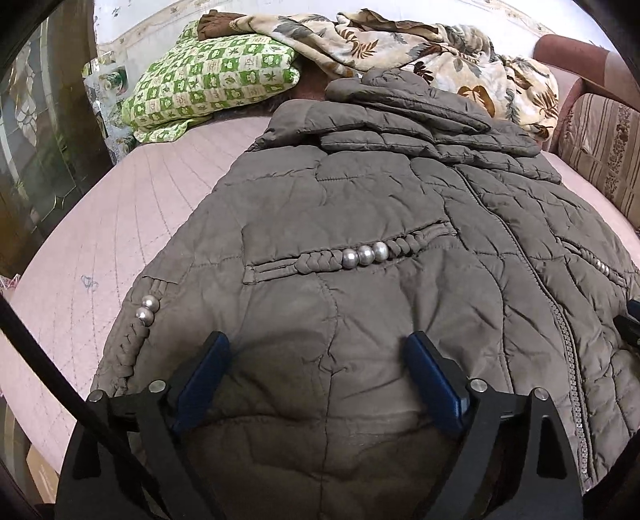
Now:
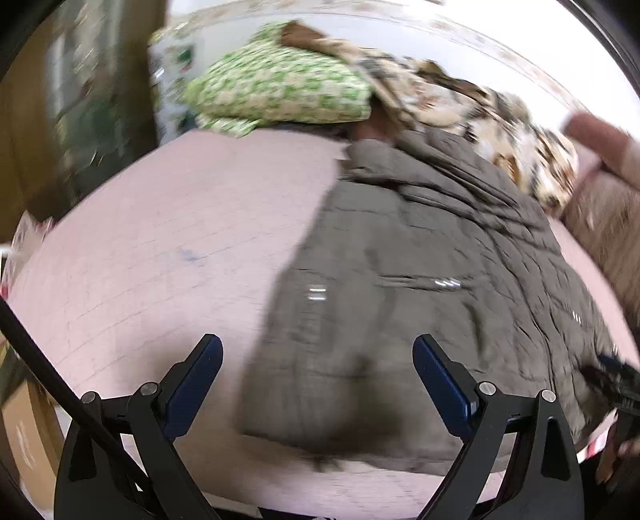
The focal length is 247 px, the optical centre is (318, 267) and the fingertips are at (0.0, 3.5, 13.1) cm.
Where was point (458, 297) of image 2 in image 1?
[389, 273]
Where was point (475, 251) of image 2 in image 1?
[429, 194]
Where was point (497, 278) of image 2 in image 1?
[469, 228]
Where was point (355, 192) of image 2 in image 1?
[256, 160]
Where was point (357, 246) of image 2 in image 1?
[228, 229]
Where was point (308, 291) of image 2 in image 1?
[140, 307]
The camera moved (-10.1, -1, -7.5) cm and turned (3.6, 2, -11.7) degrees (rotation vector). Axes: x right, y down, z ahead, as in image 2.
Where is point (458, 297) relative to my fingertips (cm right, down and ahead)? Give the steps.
Match in image 1: (389, 273)
Lens distortion: too large to triangulate
Depth by eye ~ 20.0 cm
Right of the camera ~ 12.8 cm
Down from the camera ~ 2.8 cm
From the fingertips = (right, down, depth) - fingertips = (12.8, 2.8, 20.0) - (0.0, 3.5, 13.1) = (12.8, -0.7, 6.9) cm
Between the fingers? no
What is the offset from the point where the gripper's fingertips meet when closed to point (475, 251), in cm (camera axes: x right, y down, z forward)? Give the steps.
Match in image 1: (429, 194)
Lens distortion: too large to triangulate
Depth by eye ~ 25.9 cm
Right of the camera ~ 19.2 cm
Down from the camera ~ -1.9 cm
From the fingertips = (right, down, depth) - fingertips = (19.2, -1.9, 25.9) - (0.0, 3.5, 13.1) = (19.2, -5.4, 12.8) cm
Between the fingers? no
